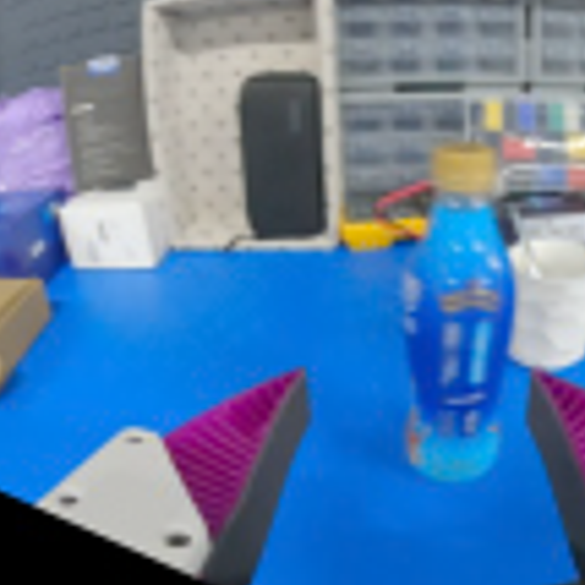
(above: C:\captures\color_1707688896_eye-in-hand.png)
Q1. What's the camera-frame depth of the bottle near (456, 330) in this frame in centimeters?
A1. 23.3

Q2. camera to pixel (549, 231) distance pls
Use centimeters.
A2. 53.5

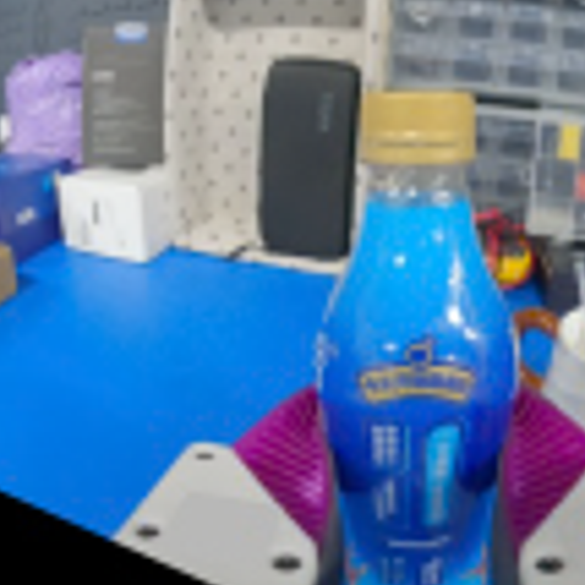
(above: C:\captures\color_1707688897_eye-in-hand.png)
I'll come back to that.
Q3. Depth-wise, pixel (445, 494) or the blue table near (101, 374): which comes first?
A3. pixel (445, 494)

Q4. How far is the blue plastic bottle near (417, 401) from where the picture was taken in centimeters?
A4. 10.0

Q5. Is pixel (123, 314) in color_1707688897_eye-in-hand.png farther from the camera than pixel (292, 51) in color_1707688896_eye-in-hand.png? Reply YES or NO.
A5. NO.

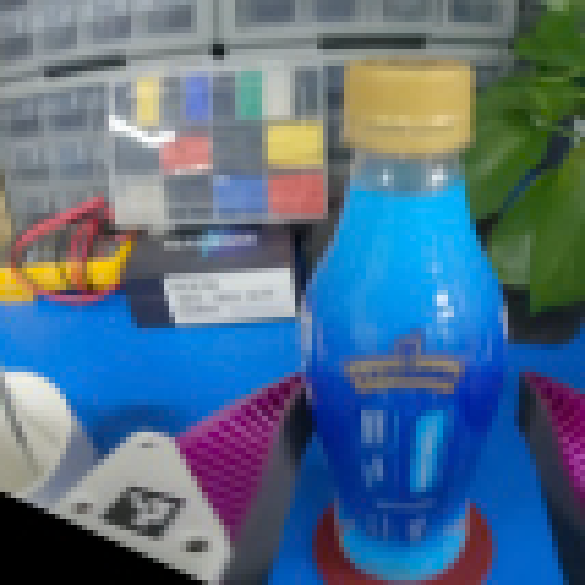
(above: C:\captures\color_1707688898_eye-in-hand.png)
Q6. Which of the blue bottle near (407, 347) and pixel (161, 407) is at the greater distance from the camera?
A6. pixel (161, 407)

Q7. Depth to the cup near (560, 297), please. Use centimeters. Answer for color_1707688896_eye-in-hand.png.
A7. 32.4

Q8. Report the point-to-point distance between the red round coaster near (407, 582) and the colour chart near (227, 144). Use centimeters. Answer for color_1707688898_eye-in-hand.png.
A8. 33.7

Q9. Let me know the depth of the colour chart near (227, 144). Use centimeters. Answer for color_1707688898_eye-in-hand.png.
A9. 38.1

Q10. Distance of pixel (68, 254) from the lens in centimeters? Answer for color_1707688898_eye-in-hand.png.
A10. 41.2

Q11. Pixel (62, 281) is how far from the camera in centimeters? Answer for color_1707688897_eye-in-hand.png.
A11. 51.7

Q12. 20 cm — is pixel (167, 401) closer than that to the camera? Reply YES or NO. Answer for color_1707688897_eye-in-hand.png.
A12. NO.

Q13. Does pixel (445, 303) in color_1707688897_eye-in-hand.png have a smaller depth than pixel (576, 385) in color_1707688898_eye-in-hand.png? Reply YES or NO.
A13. YES.

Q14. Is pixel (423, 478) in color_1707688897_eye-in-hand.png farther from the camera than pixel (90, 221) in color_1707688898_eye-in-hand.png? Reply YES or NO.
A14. NO.

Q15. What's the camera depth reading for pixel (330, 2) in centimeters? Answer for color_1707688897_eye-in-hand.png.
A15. 47.4

